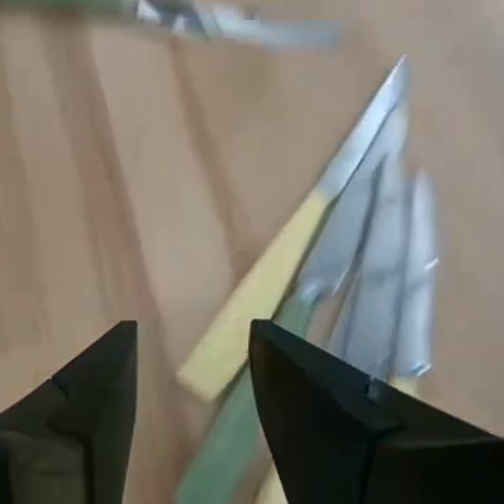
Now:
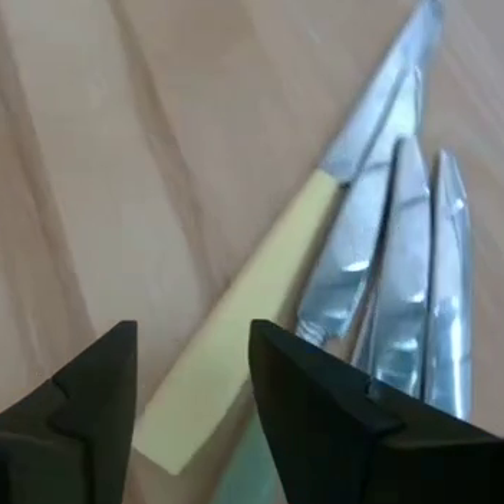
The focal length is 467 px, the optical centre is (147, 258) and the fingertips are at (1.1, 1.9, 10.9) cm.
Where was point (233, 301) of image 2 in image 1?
[251, 282]
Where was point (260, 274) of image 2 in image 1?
[270, 264]
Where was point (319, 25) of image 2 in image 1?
[324, 74]
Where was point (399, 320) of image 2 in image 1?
[378, 287]
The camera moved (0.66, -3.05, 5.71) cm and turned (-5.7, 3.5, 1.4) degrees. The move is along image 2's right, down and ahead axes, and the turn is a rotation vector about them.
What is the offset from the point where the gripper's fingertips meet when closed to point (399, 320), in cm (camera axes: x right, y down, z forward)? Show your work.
Same point in image 1: (378, 287)
Lens distortion: small
Corrected for the turn = (378, 287) rotated by (5.7, -3.5, -1.4) degrees = (343, 235)
Disparity in y = 235 - 320 = -85 px
Pixels from centre = 235 - 258 = -23 px
Depth = (focal length * move down - pixels from centre * move ahead) / disparity = (467 * (-3.05) - (-23) * 5.71) / (-85) = (-1424.35 - (-131.33)) / (-85) = -1293.02 / (-85) = 15.2 cm
Right of the camera = (x - centre x) * depth / focal length = (399 - 147) * 15.2 / 467 = 8.2 cm
Down from the camera = (y - centre y) * depth / focal length = (320 - 258) * 15.2 / 467 = 2.0 cm
From the fingertips = (right, down, depth) - fingertips = (8.2, 2.0, 15.2) - (1.1, 1.9, 10.9) = (7.1, 0.1, 4.3) cm
Would the fingertips close on that exact spot? no
